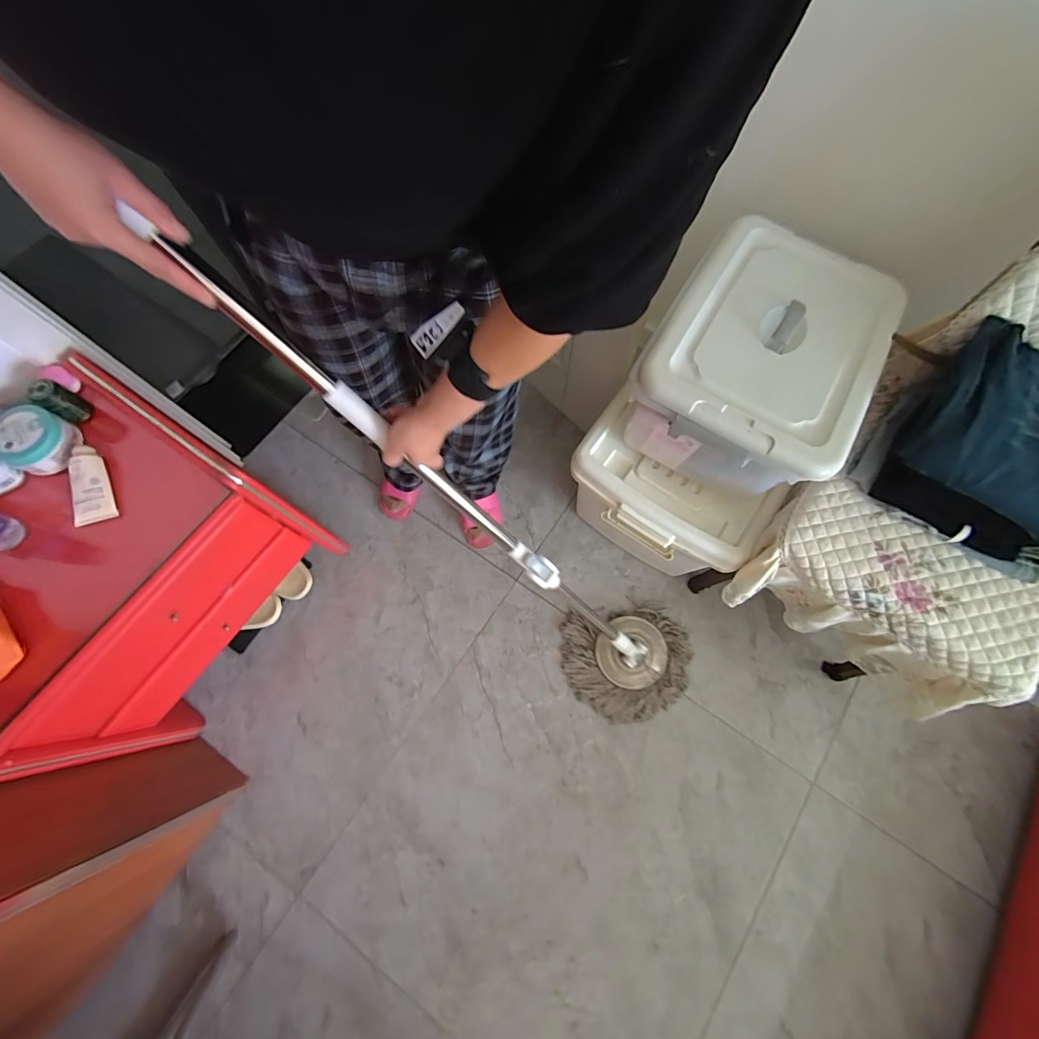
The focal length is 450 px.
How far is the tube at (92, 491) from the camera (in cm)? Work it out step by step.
Opposite edges: (78, 445), (97, 523)
Physical size ≈ 12.5 cm
Size in pixels = √((97 − 78)² + (523 − 445)²) = 80 px
Depth = focal length × physical size ÷ size in pixels = 450 × 12.5 ÷ 80 = 70.3 cm
